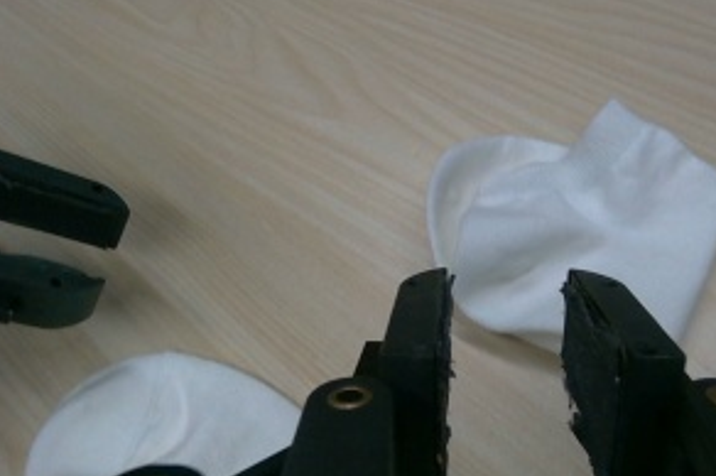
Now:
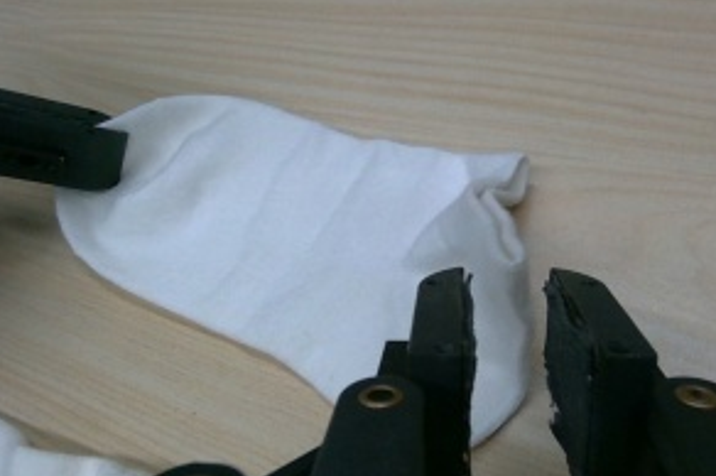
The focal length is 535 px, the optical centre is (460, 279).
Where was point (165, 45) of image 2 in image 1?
[491, 68]
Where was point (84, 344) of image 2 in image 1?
hidden
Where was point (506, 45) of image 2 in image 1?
out of view
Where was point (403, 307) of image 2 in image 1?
out of view
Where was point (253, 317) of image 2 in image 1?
hidden
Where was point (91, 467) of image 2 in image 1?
out of view
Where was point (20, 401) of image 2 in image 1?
hidden
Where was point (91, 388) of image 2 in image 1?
hidden
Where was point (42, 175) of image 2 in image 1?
moved
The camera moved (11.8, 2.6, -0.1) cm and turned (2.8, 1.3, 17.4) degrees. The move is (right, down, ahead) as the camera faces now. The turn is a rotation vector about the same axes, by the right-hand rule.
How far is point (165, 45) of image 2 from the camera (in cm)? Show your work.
Match in image 1: (491, 68)
Lens distortion: small
Corrected for the turn = (491, 68) rotated by (-2.8, -1.3, -17.4) degrees = (419, 99)
Parallax in x = 419 - 165 = 254 px
Pixels from centre = 419 - 460 = -41 px
Depth = (focal length * move right - pixels from centre * move ahead) / parallax = (535 * 11.8 - (-41) * (-0.1)) / 254 = (6313 - 4.1) / 254 = 6308.9 / 254 = 24.8 cm
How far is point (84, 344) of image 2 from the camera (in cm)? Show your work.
Match in image 1: hidden, so can't triangulate
Estimated depth ≈ 17.2 cm
